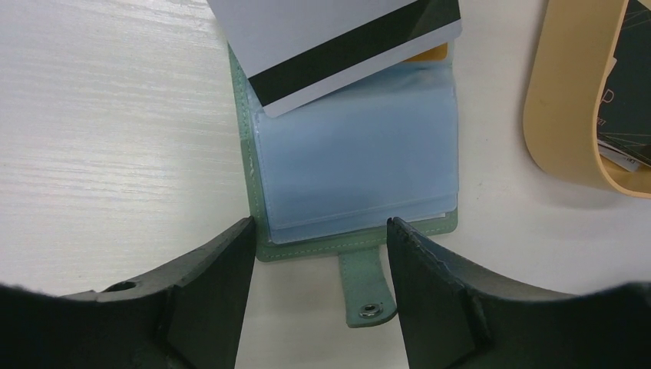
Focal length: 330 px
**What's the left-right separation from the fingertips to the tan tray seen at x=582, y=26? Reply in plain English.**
Something like 11.4 cm right.

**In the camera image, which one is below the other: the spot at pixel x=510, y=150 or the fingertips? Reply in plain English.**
The fingertips appear below the spot at pixel x=510, y=150 in the camera image.

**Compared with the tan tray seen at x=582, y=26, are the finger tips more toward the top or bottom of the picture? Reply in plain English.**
The finger tips are closer to the bottom edge than the tan tray seen at x=582, y=26.

